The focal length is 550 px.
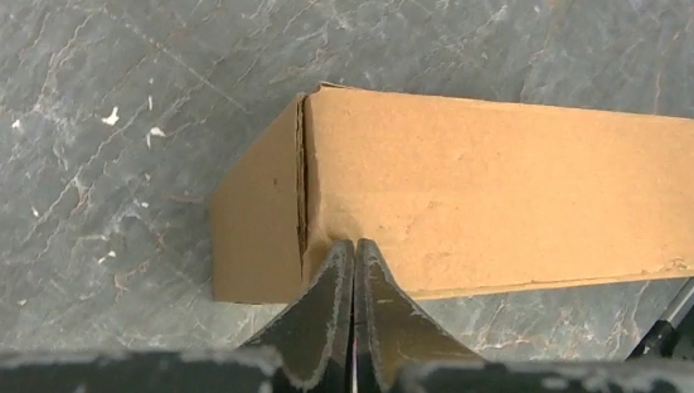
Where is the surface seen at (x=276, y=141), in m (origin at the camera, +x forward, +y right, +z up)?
(0.180, -0.023, 0.018)

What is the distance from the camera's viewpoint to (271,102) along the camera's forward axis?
0.341 m

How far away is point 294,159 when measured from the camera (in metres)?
0.161

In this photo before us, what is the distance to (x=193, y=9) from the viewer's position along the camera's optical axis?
330 millimetres

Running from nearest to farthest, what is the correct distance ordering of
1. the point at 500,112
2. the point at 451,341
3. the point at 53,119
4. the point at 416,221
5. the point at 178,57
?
the point at 451,341 → the point at 416,221 → the point at 500,112 → the point at 53,119 → the point at 178,57

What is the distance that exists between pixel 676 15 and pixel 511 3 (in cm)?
19.7

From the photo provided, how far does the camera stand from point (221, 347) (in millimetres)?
312

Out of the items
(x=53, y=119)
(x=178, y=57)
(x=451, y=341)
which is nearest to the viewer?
(x=451, y=341)

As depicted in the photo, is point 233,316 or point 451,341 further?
point 233,316

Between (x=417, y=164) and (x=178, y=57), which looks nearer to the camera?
(x=417, y=164)

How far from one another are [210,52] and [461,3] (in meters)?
0.195

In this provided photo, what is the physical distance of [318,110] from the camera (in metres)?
0.157

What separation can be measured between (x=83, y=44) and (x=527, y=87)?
309mm

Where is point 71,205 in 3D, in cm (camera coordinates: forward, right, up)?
(29.3, -14.7, -0.5)

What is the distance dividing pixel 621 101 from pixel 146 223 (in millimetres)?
389

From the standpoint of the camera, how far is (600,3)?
46.2 centimetres

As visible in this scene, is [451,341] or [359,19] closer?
[451,341]

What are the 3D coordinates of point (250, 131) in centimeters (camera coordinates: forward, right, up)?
(33.4, -5.9, 4.0)

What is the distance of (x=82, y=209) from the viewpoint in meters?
0.295

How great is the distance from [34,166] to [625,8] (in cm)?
47.9

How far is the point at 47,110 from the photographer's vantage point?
29.4 cm

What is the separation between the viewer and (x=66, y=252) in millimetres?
289

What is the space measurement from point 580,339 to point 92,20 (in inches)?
15.47
